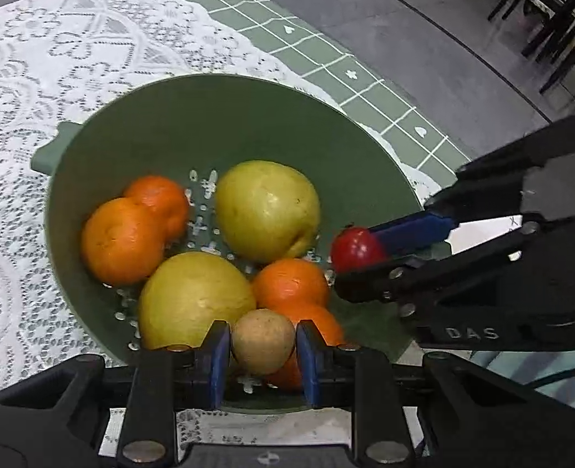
1. Is the small brown fruit at pixel x=264, y=342 nearer the camera than the spot at pixel x=206, y=127, or is it the reverse? Answer in a sentence.
I'd say the small brown fruit at pixel x=264, y=342.
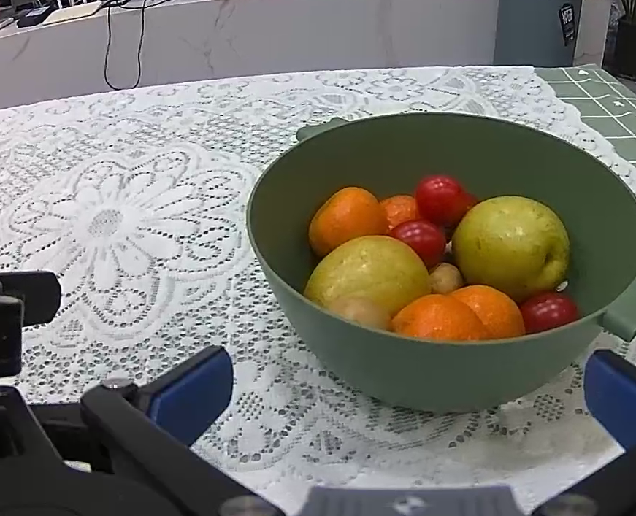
2. Is the spot at pixel x=309, y=111 nearer the camera than the green bowl at pixel x=456, y=374, or is it the reverse? Answer in a sentence.
I'd say the green bowl at pixel x=456, y=374.
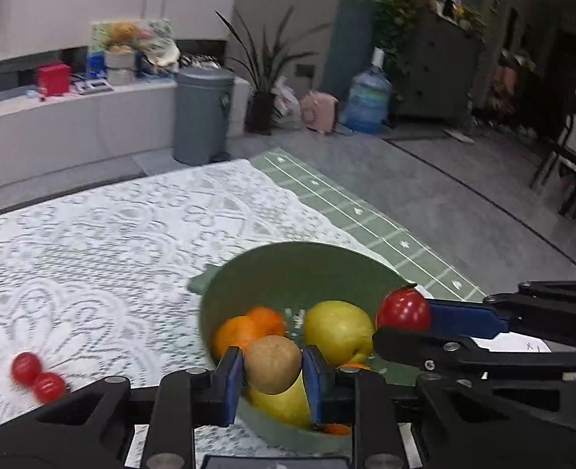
3. Is the green mat at pixel x=374, y=223 nearer the camera than the spot at pixel x=156, y=137, or is it the reverse? Answer in a sentence.
I'd say the green mat at pixel x=374, y=223.
